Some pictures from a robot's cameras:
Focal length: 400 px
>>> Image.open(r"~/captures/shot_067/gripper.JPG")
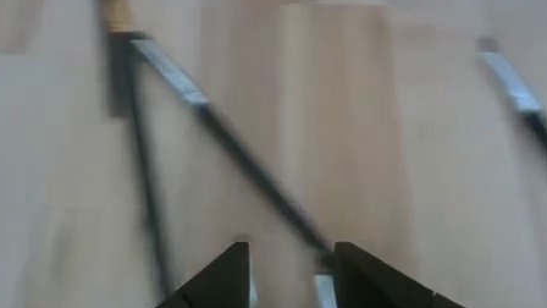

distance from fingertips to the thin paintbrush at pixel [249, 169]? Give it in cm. 5
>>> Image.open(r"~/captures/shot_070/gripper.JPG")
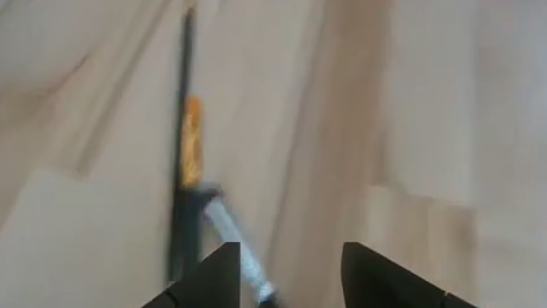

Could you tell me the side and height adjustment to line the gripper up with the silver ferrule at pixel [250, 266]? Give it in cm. 1 to the left, then 2 down
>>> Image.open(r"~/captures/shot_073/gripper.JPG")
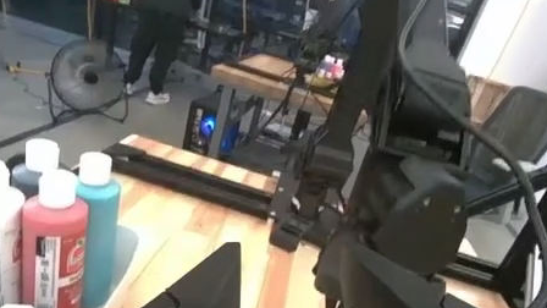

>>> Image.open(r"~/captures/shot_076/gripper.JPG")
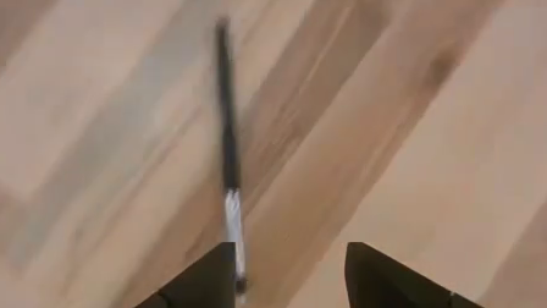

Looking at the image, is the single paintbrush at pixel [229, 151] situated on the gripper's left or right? left
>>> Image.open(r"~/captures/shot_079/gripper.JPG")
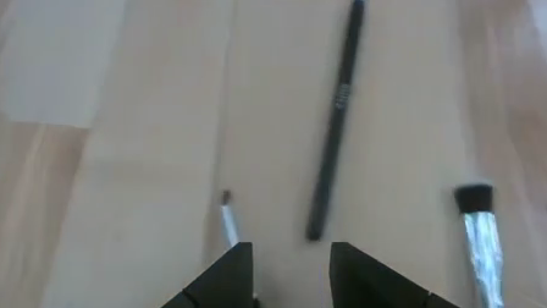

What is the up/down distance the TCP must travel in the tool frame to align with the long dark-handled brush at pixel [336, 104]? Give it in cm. 4 up
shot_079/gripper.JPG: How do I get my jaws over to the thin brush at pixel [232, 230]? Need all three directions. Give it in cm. 2 to the left, then 0 up, then 2 forward
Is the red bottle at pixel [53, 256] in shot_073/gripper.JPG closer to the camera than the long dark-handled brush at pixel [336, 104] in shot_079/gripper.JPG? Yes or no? no
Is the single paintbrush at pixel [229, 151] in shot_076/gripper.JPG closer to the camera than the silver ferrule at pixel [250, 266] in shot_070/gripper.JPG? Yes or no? no
